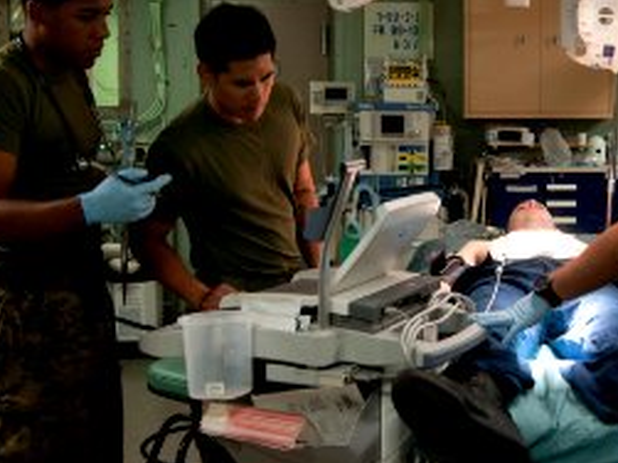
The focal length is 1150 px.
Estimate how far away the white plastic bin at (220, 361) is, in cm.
221.3
